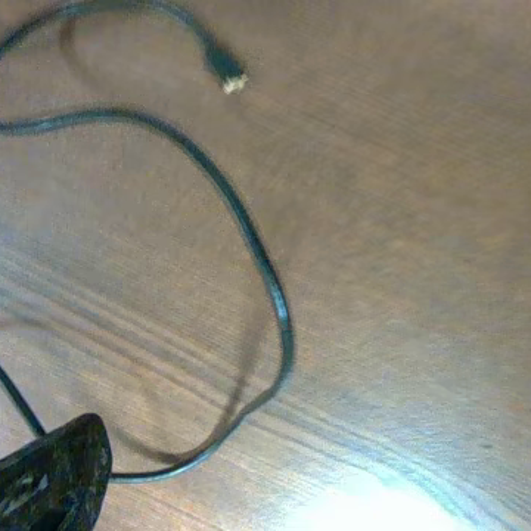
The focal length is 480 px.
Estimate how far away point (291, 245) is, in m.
0.297
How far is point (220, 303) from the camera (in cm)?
29.9
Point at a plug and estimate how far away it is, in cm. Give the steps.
Location: (224, 65)
Edge pixels: (209, 44), (240, 89)
Size in the image = √((240 - 209)² + (89 - 44)²) = 55 px
Actual size ≈ 3.4 cm
Distance from the camera = focal length × actual size / size in the image = 480 × 3.4 / 55 = 29.7 cm
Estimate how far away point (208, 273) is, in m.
0.298
